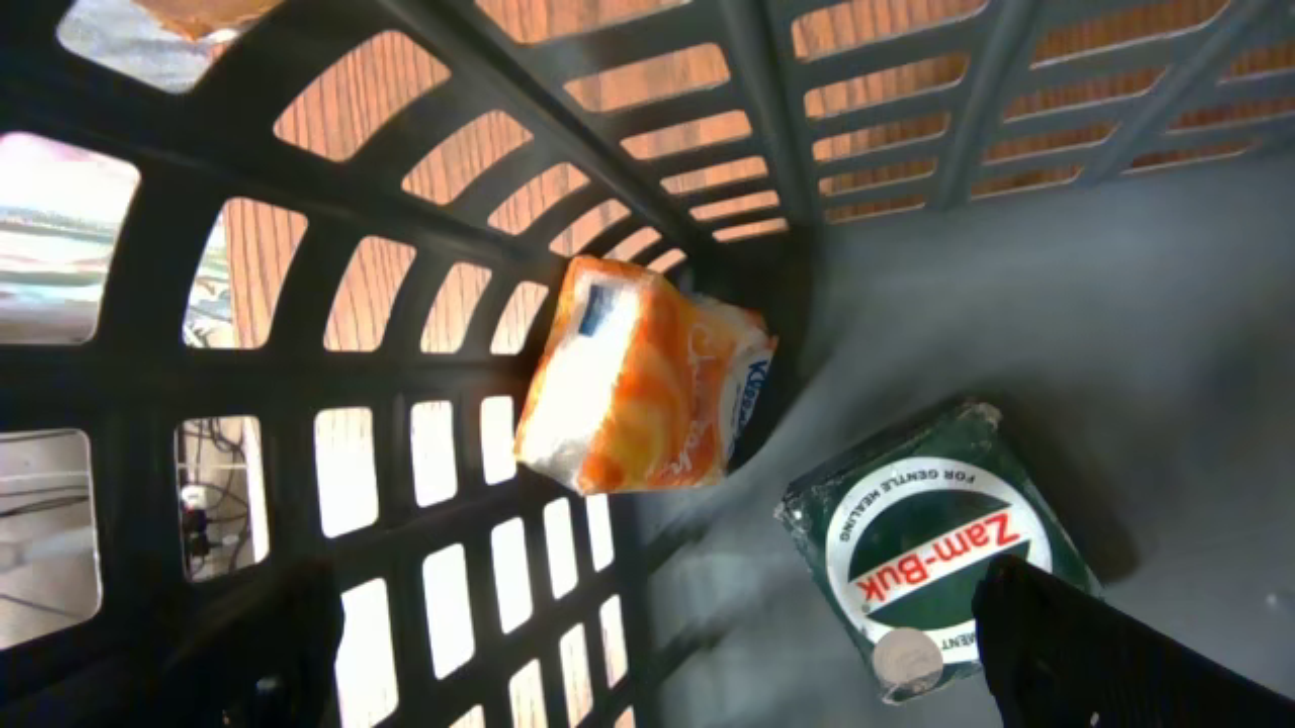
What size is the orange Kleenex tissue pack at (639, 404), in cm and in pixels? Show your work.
Real size ≈ 4.9 cm
Opposite edges: (610, 492), (677, 292)
Size in the image = sqrt((677 - 610)^2 + (492 - 292)^2) = 211 px
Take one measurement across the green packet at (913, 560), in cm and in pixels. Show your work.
Real size ≈ 6.1 cm
Opposite edges: (832, 607), (1036, 489)
Size in the image = sqrt((1036 - 832)^2 + (607 - 489)^2) = 236 px
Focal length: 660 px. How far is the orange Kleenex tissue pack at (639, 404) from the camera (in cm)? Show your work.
Depth = focal length * real size / size in the image = 660 * 4.9 / 211 = 15.3 cm
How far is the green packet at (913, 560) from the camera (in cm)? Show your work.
Depth = focal length * real size / size in the image = 660 * 6.1 / 236 = 17.1 cm
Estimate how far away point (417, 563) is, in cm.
12.9
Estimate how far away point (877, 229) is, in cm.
19.0
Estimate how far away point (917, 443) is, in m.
0.173
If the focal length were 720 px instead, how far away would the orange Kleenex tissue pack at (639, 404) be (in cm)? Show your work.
Depth = focal length * real size / size in the image = 720 * 4.9 / 211 = 16.7 cm
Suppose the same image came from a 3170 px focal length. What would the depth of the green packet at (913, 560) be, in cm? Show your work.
Depth = focal length * real size / size in the image = 3170 * 6.1 / 236 = 81.9 cm
